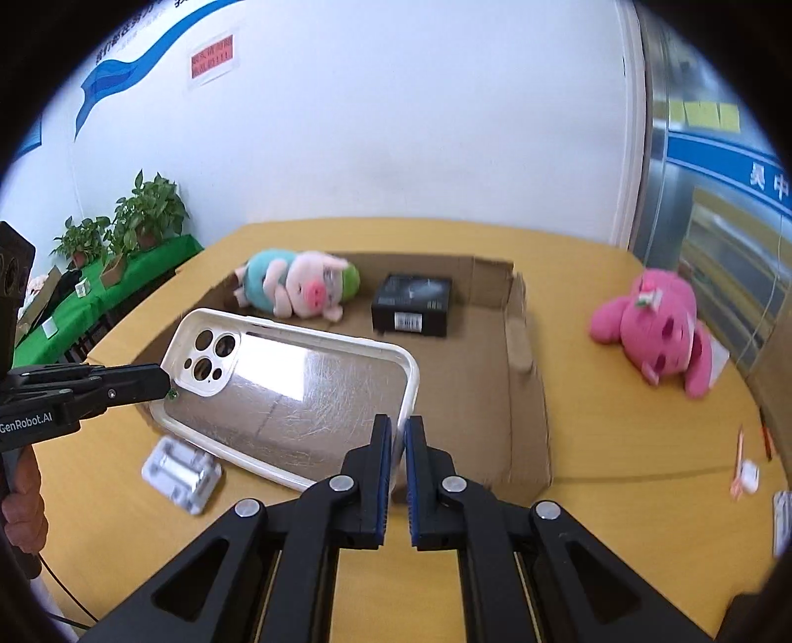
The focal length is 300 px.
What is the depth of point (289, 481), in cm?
11.9
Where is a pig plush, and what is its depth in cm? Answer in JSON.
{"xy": [284, 284], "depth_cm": 42.0}
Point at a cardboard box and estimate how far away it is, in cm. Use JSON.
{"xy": [479, 405], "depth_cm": 31.6}
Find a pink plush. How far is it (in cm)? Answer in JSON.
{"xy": [656, 324], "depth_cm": 29.0}
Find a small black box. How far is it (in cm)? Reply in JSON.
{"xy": [408, 302], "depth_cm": 39.1}
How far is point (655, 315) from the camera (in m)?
0.291
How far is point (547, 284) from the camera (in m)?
0.541
